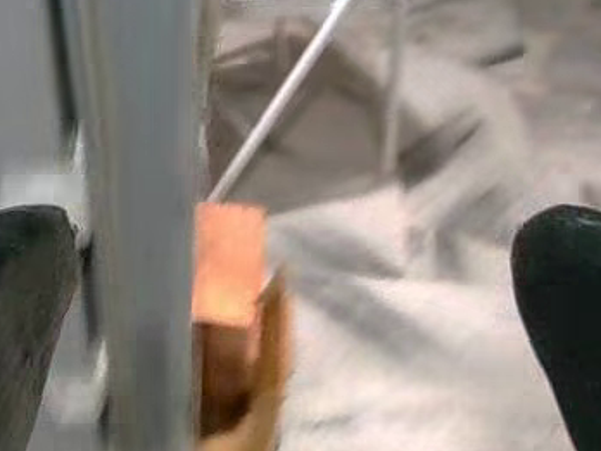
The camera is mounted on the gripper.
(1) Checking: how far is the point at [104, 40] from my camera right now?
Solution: about 20.1 cm
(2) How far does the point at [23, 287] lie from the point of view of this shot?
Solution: about 8.0 cm
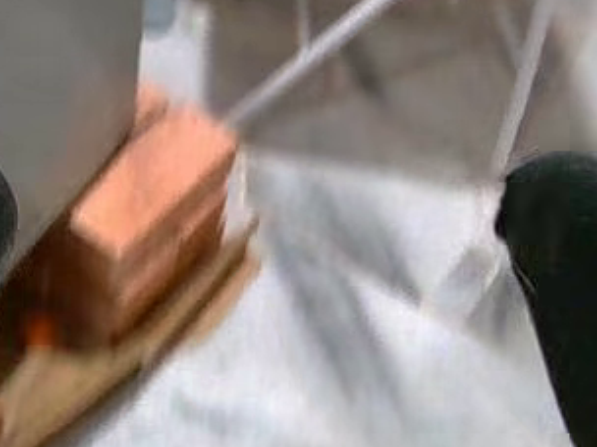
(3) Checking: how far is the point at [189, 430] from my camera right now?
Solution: about 83.8 cm
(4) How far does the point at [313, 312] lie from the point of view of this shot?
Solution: about 95.1 cm
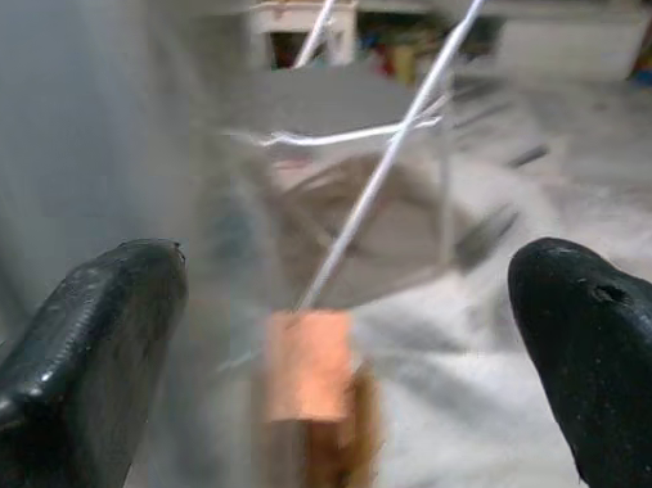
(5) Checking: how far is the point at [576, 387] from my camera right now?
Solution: about 7.9 cm
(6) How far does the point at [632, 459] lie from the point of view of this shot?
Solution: about 6.7 cm
